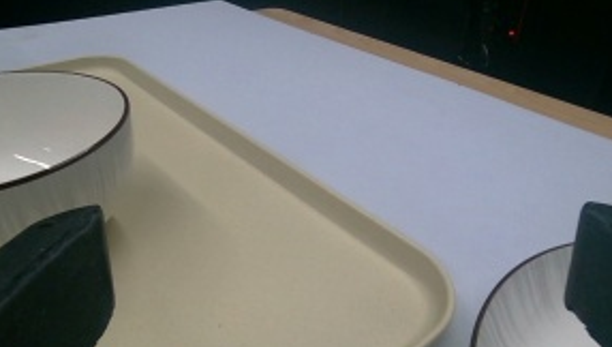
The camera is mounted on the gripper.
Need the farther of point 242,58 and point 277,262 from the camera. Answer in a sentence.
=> Looking at point 242,58 and point 277,262, the one further back is point 242,58.
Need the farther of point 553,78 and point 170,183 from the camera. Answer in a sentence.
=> Looking at point 553,78 and point 170,183, the one further back is point 553,78.
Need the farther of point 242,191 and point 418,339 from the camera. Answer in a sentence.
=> Looking at point 242,191 and point 418,339, the one further back is point 242,191.
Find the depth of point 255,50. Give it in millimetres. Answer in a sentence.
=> Relative to the camera, point 255,50 sits at a depth of 480 mm.
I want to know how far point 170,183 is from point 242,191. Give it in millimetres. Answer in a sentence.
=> Taking depth into account, point 170,183 and point 242,191 are 43 mm apart.
